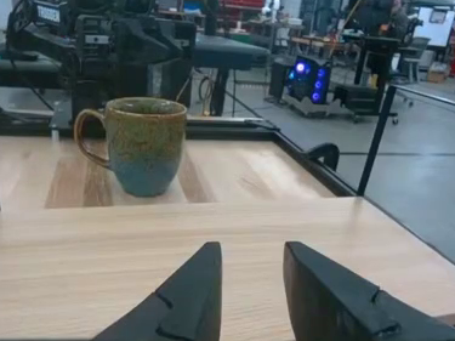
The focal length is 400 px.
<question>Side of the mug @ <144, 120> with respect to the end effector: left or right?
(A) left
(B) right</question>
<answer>A</answer>
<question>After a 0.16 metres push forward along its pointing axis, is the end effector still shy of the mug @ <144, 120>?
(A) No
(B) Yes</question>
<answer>B</answer>
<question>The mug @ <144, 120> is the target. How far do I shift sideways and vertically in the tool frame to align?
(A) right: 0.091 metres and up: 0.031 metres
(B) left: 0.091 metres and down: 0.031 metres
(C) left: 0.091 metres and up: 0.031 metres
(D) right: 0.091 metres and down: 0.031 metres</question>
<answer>B</answer>
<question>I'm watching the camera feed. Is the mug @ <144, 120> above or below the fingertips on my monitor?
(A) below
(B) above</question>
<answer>B</answer>
